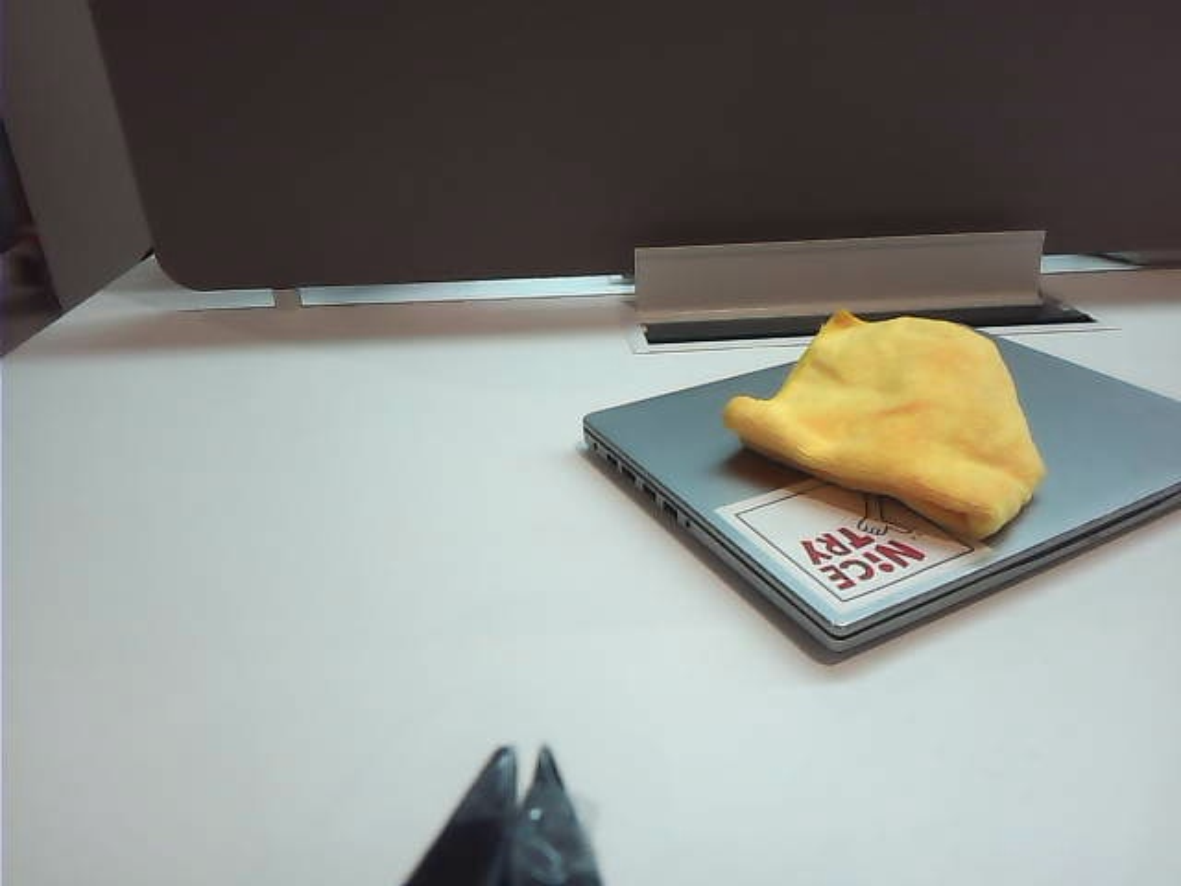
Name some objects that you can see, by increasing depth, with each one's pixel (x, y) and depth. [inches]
1. gray laptop: [853, 569], 14.3 in
2. yellow cloth: [929, 416], 16.3 in
3. black desk divider panel: [274, 143], 27.2 in

